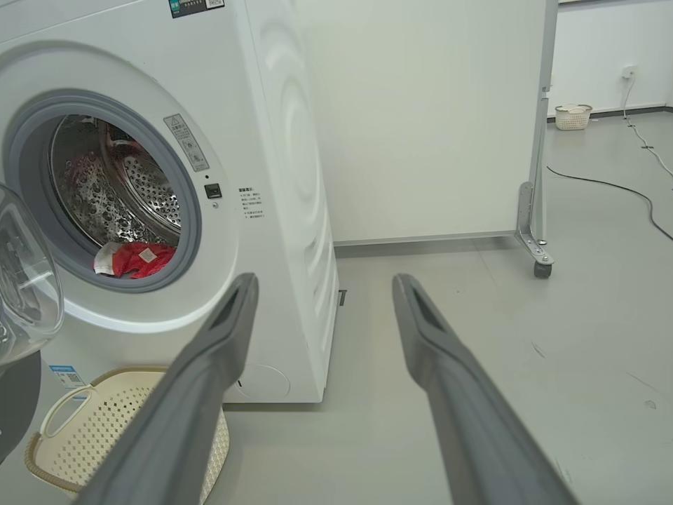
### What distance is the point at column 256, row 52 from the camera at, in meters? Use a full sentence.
The depth of the point at column 256, row 52 is 0.437 meters.

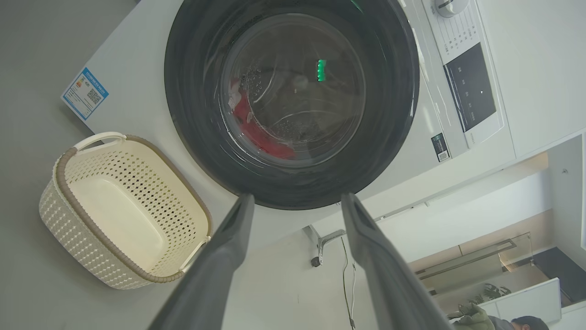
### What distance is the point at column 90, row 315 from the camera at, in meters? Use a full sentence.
The depth of the point at column 90, row 315 is 0.359 meters.

